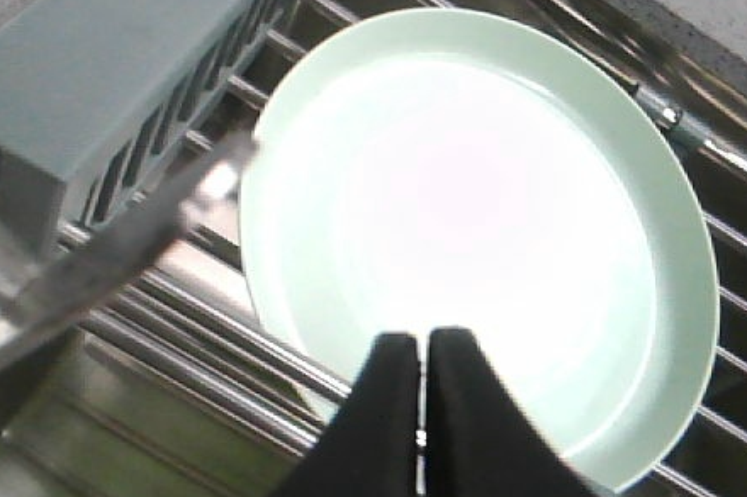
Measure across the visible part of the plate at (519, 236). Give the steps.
Real size ≈ 18.3 cm
Endpoints: (257, 128), (715, 318)
Apparent size = √((715 - 257)² + (318 - 128)²) = 496 px
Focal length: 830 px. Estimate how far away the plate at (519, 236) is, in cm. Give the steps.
Distance from the camera = focal length × real size / apparent size = 830 × 18.3 / 496 = 30.6 cm
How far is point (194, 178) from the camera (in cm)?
11.9
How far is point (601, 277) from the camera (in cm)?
32.7
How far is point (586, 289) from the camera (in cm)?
32.3
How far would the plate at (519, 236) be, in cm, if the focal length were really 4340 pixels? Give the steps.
Distance from the camera = focal length × real size / apparent size = 4340 × 18.3 / 496 = 160.1 cm
